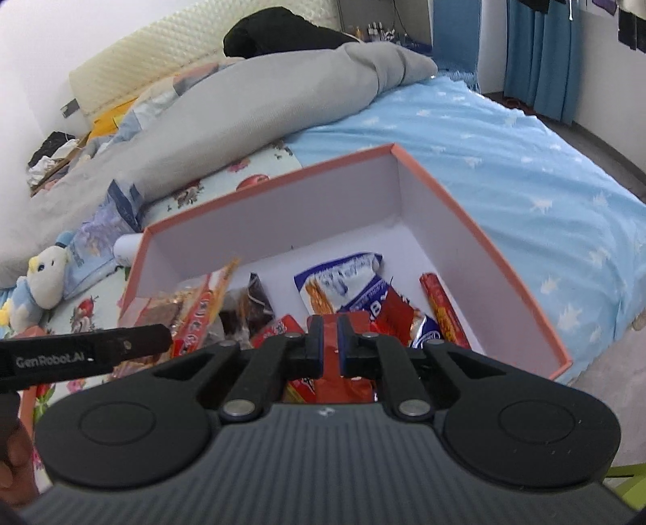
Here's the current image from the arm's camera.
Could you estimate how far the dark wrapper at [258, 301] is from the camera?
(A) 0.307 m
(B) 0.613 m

A

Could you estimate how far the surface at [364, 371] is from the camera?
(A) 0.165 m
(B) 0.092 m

B

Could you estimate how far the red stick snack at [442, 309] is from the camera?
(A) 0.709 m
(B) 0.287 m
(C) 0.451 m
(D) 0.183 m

B

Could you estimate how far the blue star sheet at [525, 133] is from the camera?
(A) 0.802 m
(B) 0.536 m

B

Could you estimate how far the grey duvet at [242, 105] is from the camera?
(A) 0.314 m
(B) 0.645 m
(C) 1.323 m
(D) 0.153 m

B

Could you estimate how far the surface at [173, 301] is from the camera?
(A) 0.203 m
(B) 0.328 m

A

